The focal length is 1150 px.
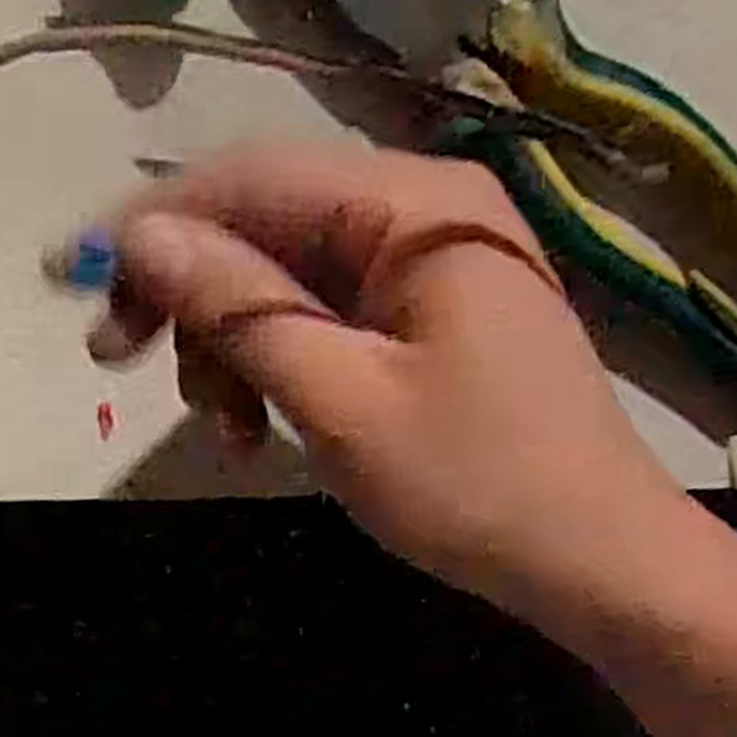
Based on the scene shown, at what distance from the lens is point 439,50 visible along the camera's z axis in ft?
1.018

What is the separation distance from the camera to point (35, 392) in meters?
0.304

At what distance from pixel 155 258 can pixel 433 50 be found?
0.117 meters

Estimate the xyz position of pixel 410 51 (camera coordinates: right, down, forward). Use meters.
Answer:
(0.010, -0.082, 0.309)

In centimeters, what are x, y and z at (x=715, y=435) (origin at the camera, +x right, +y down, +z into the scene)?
(10.1, 2.0, 34.9)

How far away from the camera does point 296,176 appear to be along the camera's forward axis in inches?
9.14

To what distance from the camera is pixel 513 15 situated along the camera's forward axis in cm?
31.4

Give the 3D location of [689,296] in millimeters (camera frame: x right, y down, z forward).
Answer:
(87, -19, 329)

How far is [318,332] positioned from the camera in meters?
0.221

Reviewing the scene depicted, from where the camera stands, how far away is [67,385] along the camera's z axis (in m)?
0.306

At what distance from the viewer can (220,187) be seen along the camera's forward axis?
9.16 inches

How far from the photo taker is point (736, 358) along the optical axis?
339 millimetres

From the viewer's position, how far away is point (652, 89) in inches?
12.85
